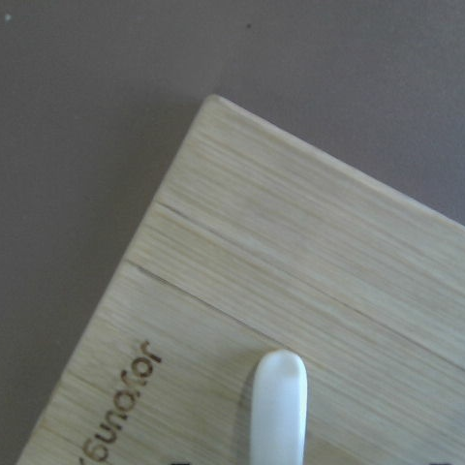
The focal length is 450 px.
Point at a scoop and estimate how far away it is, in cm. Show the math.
Pixel: (280, 382)
Edge pixels: (252, 406), (306, 408)
Apparent size = √((306 - 252)² + (408 - 406)²) = 54 px
Physical size ≈ 1.7 cm
Depth = focal length · physical size / apparent size = 450 · 1.7 / 54 = 14.2 cm
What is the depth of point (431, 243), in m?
0.147
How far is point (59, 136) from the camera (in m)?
0.168
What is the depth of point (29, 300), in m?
0.172
